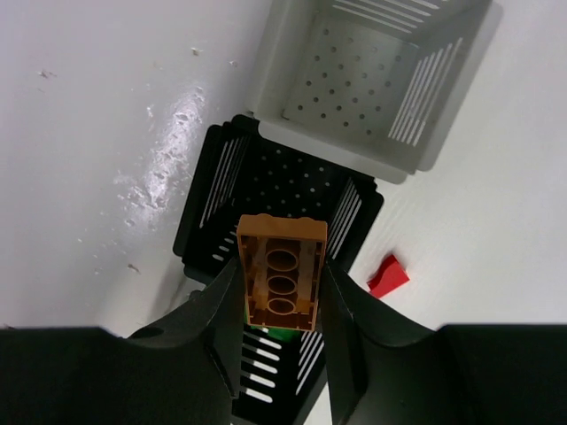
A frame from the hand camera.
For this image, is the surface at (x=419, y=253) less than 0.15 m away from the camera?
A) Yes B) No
B) No
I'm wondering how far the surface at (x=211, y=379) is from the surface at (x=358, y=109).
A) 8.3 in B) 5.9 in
A) 8.3 in
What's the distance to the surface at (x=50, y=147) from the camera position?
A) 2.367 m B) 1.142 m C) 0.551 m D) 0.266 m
D) 0.266 m
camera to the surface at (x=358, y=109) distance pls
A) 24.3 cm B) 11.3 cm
A) 24.3 cm
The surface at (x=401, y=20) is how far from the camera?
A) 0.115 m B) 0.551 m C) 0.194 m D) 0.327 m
C) 0.194 m
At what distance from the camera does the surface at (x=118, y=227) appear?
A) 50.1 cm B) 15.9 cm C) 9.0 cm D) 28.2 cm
D) 28.2 cm
